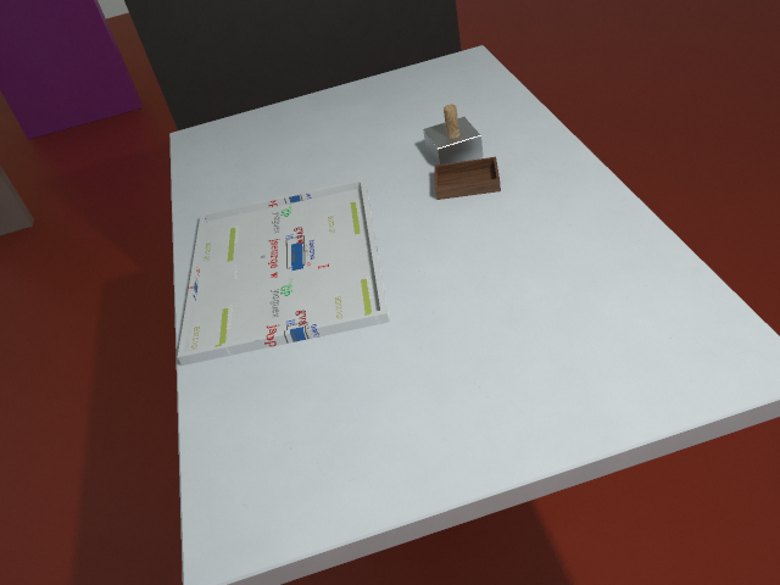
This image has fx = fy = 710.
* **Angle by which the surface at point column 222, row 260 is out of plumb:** 90°
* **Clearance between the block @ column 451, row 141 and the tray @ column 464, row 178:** 13 millimetres
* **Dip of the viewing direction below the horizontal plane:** 40°
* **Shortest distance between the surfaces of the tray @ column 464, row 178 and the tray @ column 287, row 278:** 89 millimetres
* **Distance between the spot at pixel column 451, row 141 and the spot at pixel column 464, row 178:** 58 millimetres
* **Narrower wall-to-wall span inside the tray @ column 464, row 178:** 50 millimetres
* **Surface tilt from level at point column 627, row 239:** 0°
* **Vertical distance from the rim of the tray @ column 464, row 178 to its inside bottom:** 14 millimetres
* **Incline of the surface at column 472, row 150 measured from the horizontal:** 90°
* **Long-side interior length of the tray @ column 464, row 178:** 77 millimetres
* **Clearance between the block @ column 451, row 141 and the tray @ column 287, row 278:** 104 millimetres
